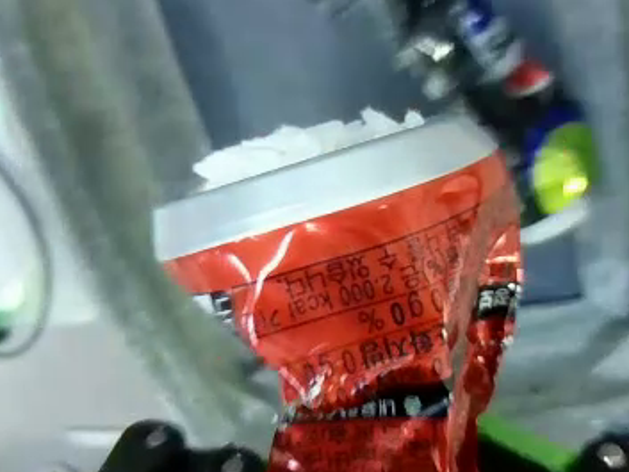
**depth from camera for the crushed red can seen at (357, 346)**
3.6 in, roughly.

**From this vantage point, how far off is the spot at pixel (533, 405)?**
11.5 in.

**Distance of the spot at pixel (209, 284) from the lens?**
Close to 3.7 in.

